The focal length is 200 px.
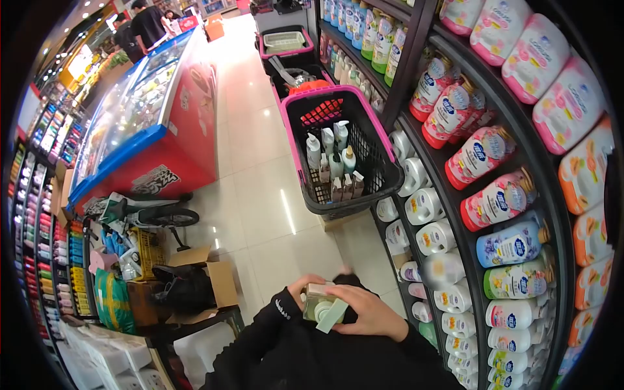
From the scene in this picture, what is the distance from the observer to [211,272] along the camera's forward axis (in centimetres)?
100.7

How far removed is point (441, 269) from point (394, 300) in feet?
1.92

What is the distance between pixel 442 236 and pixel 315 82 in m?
1.02

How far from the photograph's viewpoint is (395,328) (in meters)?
0.26

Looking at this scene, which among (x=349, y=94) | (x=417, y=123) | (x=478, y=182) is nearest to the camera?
(x=478, y=182)

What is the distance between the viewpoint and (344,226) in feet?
4.31

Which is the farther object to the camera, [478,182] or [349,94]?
[349,94]

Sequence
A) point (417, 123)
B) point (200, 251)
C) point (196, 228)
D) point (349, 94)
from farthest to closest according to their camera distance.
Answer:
point (196, 228)
point (200, 251)
point (349, 94)
point (417, 123)

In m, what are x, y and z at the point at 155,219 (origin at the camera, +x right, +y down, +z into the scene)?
(-1.144, 0.156, 1.104)

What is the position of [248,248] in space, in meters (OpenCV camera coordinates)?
(-0.440, 0.331, 1.251)

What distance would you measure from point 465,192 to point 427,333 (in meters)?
0.89

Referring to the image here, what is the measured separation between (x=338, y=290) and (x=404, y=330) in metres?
0.14

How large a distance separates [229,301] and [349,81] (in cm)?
141.8

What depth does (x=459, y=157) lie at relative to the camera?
0.43 m

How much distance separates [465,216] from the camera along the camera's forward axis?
0.43 meters

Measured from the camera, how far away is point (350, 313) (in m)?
0.28

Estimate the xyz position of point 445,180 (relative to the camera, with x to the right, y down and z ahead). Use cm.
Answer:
(38.6, -5.1, 49.5)

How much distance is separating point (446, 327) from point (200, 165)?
1640 millimetres

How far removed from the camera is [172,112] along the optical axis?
2.795ft

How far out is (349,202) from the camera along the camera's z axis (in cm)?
65.5

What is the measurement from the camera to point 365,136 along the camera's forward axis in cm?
88.7

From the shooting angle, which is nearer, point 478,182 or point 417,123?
point 478,182

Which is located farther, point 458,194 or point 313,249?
point 313,249
